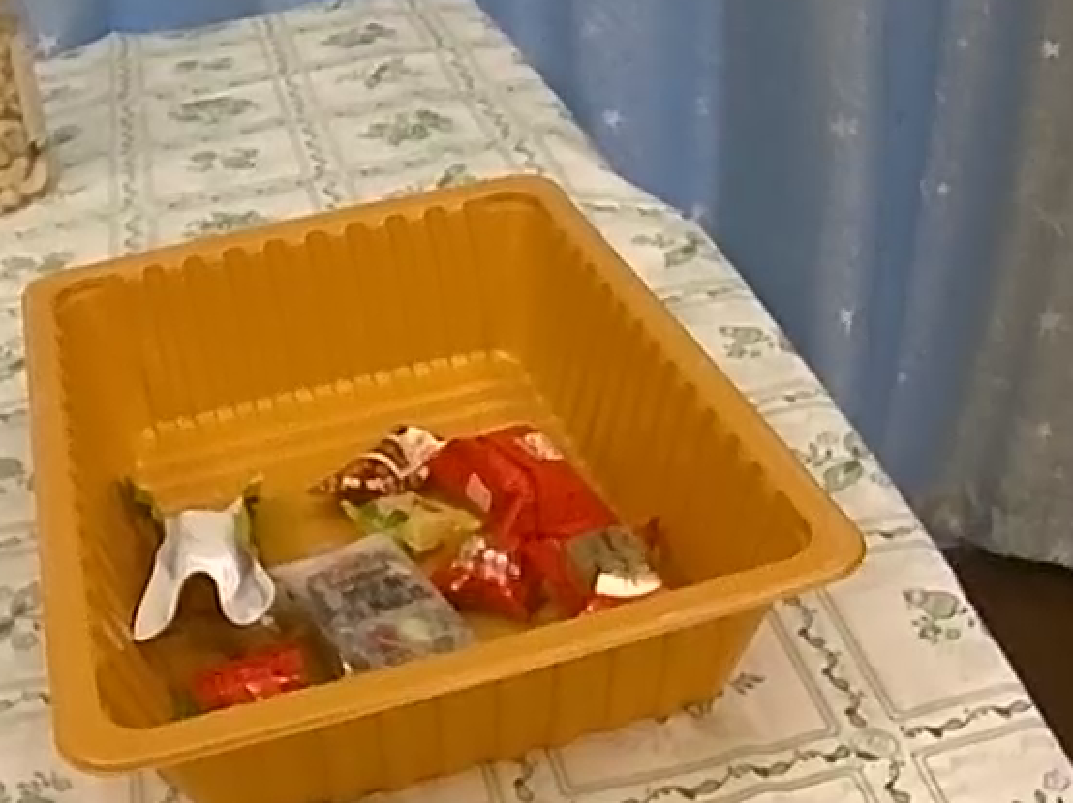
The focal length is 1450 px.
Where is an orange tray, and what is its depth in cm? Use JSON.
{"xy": [256, 356], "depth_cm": 55.7}
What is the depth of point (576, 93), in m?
1.13
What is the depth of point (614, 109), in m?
1.14
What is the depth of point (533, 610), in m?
0.45
